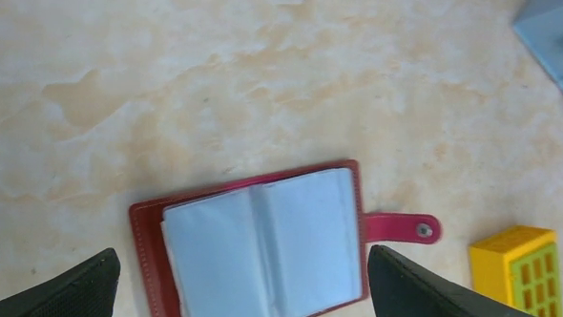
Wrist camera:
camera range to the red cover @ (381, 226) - 11.8 inches
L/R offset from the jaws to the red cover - 3.9 inches right
